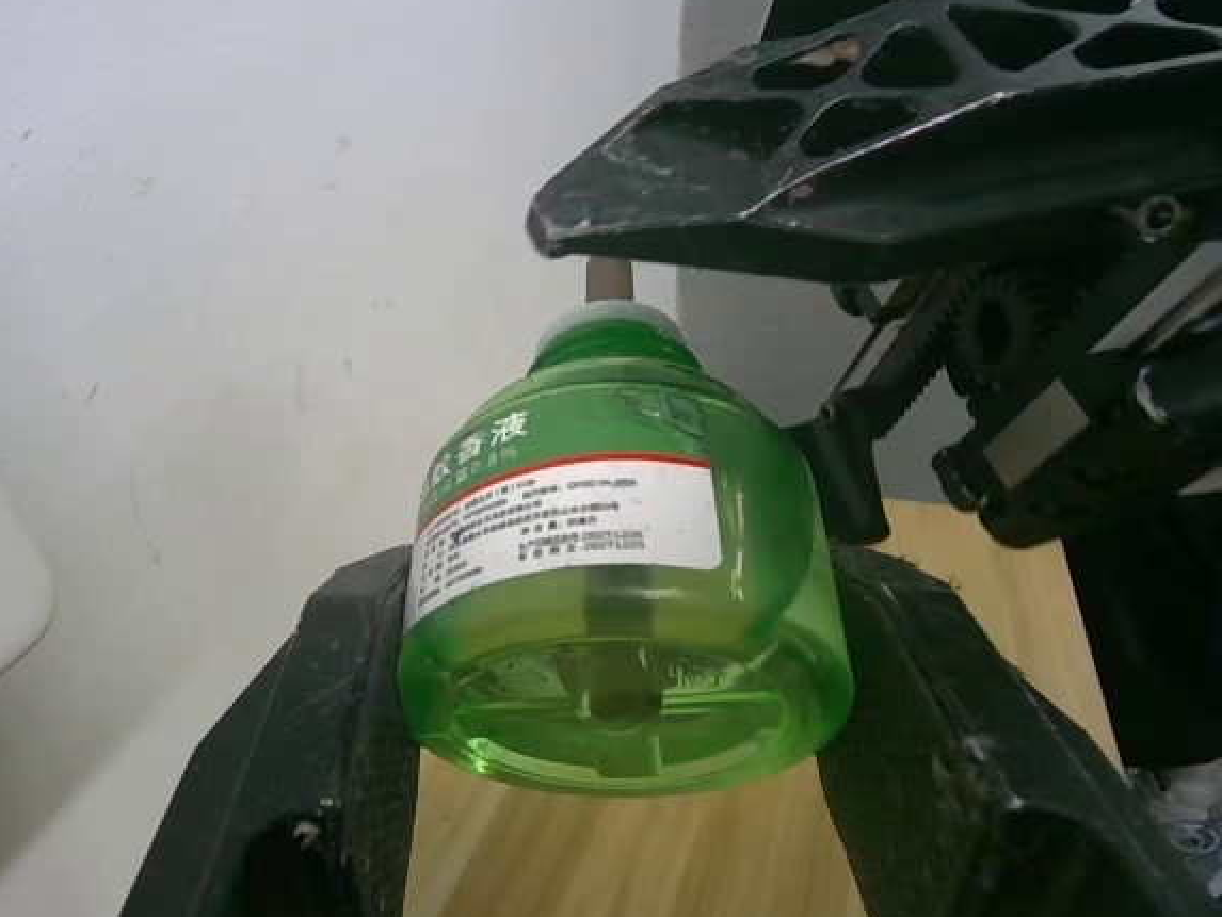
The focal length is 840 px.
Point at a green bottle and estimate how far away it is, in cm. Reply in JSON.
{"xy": [615, 610], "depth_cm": 6.4}
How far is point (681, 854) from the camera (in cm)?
32.2
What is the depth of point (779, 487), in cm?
7.5
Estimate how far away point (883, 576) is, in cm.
8.0
